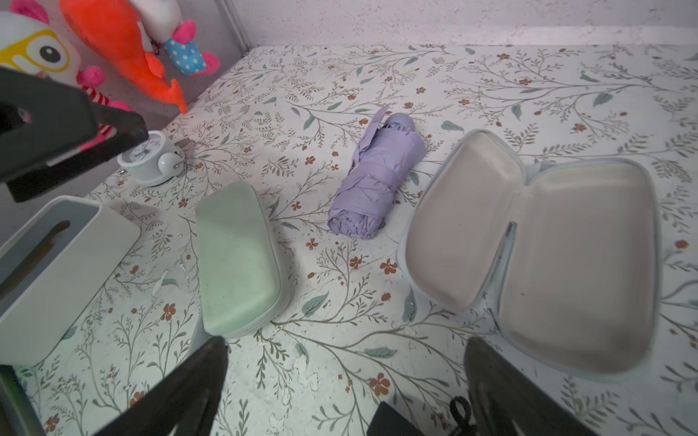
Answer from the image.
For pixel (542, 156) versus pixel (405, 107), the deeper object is pixel (405, 107).
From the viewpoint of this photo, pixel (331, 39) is 609 mm away.
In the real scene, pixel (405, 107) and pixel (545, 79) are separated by 200 mm, point to point.
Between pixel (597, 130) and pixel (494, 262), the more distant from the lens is pixel (597, 130).
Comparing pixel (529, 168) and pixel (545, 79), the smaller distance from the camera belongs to pixel (529, 168).
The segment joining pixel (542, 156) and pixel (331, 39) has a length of 543 mm.
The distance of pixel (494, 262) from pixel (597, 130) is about 217 mm.
